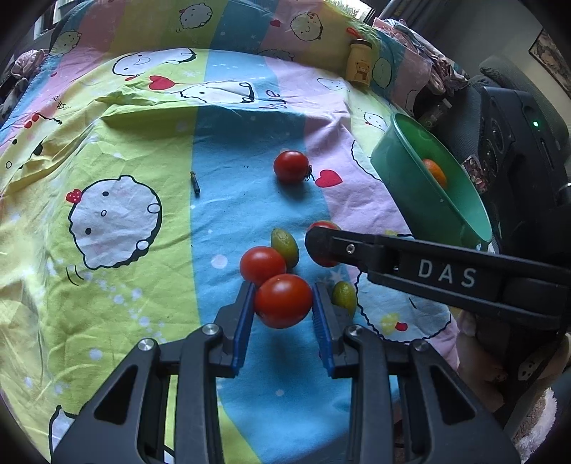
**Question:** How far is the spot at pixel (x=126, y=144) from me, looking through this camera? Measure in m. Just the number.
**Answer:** 0.145

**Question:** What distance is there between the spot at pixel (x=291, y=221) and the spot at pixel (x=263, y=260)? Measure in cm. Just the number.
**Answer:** 5.8

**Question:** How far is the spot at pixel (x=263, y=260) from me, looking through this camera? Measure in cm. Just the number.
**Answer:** 13.5

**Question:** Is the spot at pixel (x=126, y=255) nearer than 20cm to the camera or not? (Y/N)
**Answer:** Y

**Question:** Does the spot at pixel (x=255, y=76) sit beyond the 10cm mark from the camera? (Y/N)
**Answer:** Y

